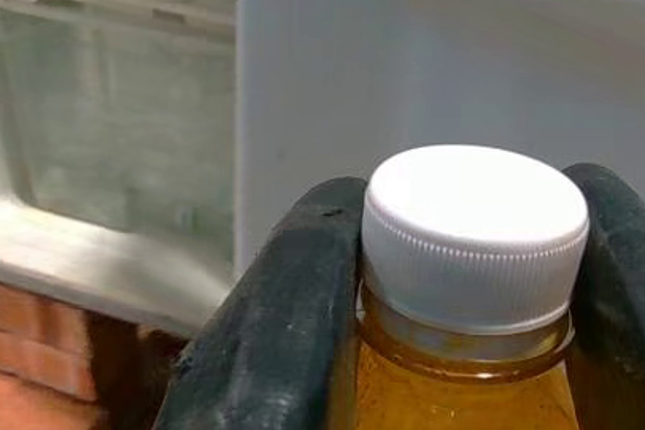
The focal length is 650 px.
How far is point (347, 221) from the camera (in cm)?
7.9
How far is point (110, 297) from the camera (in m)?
0.583
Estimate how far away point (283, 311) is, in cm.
6.1
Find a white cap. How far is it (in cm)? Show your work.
Location: (475, 230)
Edges: (362, 224), (581, 255)
Size in the image = √((581 - 362)² + (255 - 224)²) = 221 px
Actual size ≈ 2.6 cm
Depth = focal length · actual size / size in the image = 650 · 2.6 / 221 = 7.6 cm
